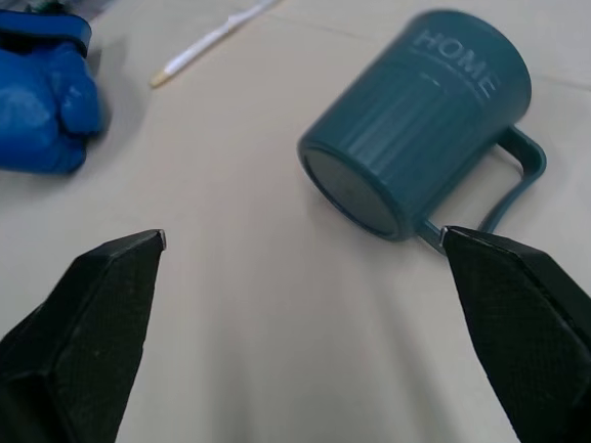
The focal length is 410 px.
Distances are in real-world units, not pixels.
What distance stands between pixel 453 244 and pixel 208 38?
395 millimetres

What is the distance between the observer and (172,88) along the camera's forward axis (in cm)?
39.4

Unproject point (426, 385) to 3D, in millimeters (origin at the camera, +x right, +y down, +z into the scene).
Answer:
(56, 70, 174)

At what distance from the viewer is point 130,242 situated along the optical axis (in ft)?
0.279

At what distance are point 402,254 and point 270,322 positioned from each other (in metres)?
0.078

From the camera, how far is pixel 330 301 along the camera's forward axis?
21.2cm

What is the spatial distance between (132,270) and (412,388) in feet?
0.461

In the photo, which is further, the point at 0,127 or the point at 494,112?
the point at 0,127

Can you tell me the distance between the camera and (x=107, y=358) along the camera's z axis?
0.068 meters

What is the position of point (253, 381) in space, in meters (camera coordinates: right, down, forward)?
(-0.021, 0.080, 0.204)

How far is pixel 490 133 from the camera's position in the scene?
186 millimetres

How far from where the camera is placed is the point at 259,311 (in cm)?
22.4

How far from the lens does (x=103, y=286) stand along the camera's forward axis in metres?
0.068

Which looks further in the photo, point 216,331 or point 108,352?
point 216,331

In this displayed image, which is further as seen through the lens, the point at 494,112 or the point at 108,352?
the point at 494,112

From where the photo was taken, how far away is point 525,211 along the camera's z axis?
0.195 m

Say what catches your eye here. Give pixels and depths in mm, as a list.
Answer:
- mug (418, 137): 172 mm
